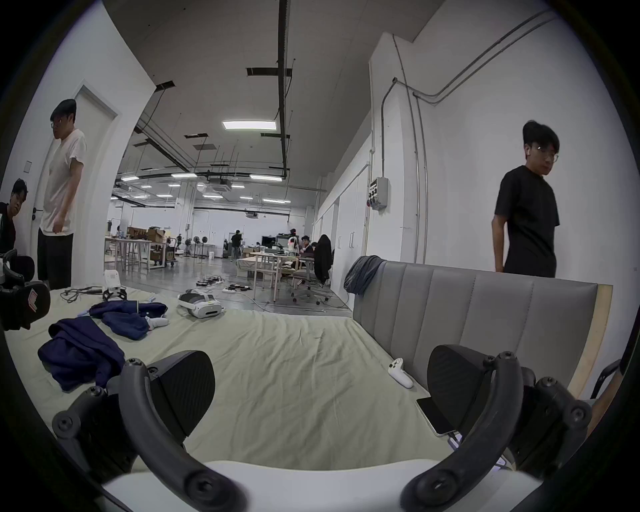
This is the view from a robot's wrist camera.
> Report the depth value at point (221, 291). (Unit: m)
Around 3.10 m
> What's the depth of point (284, 329) in this frame (m)?
Around 0.86 m
> Distance of point (409, 102) from camera < 1 m?
No
> Estimate the camera's range to point (366, 267). (Unit: m)
Around 0.94 m
> Point (284, 329) to point (409, 102), how far (m)?
Around 2.93 m
